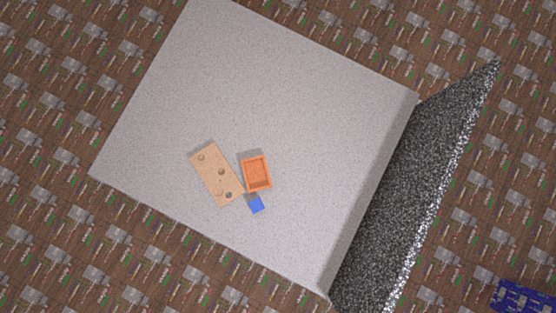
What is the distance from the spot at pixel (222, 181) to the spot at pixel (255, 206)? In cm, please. 13.2
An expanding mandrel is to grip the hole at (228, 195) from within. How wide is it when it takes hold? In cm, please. 2.1
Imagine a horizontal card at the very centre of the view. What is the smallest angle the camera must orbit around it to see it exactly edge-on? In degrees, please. 83
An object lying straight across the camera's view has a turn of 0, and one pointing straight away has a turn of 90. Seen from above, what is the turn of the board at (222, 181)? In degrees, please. 57
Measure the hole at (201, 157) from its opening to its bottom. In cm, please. 1.1
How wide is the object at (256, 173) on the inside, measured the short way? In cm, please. 6.1
